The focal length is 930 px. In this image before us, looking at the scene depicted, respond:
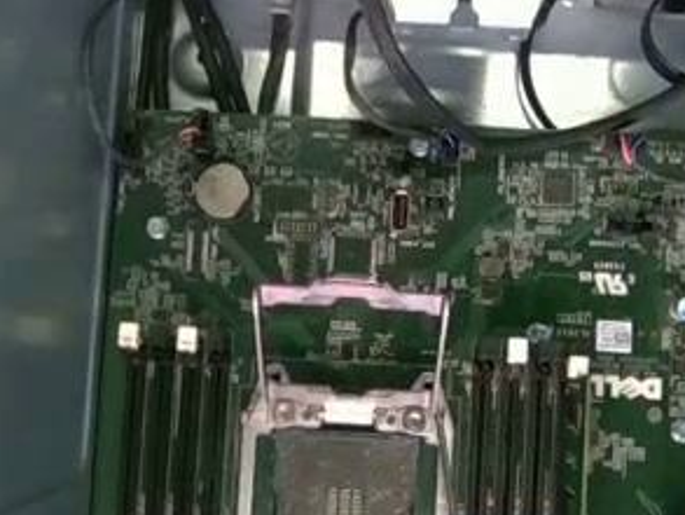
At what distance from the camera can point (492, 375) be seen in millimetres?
328

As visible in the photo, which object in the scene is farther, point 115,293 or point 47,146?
point 115,293

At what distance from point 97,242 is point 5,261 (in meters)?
0.086

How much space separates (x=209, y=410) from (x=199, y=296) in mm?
42

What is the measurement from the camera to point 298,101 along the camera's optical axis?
36.2cm

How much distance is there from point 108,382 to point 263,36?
0.146 meters

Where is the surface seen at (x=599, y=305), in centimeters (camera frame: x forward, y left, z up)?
(33.6, -9.4, -1.8)

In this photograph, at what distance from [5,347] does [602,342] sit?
0.665 feet

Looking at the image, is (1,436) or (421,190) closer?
(1,436)

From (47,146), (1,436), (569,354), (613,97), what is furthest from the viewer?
(613,97)

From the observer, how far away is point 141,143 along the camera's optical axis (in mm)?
347

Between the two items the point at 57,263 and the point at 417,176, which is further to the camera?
the point at 417,176

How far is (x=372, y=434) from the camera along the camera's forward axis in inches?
13.00

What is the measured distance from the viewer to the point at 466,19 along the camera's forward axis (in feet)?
0.869

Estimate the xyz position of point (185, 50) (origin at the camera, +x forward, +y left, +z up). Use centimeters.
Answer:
(36.7, 6.1, 8.1)

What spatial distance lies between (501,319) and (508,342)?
0.014m

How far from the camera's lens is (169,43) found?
14.46 inches

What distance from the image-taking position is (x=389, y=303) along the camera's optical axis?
11.27 inches

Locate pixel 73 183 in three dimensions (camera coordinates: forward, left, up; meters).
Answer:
(0.305, 0.088, 0.024)

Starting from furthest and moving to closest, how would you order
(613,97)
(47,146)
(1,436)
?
(613,97), (47,146), (1,436)

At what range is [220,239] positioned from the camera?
0.343 metres

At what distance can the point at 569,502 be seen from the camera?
12.88 inches

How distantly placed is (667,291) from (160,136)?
0.195 m
